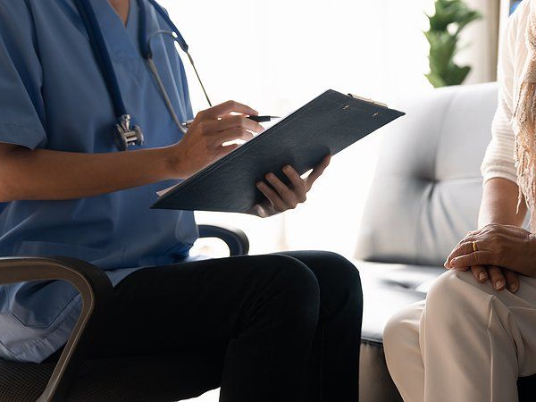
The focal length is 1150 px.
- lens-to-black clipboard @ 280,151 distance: 1.43 meters.
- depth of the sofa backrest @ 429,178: 2.24 meters.
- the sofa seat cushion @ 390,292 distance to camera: 1.89 meters.
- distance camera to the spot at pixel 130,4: 1.60 meters.
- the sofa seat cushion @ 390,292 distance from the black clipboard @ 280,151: 0.53 meters.
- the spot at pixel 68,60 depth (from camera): 1.43 meters.
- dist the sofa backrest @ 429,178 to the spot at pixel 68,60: 0.96 meters.
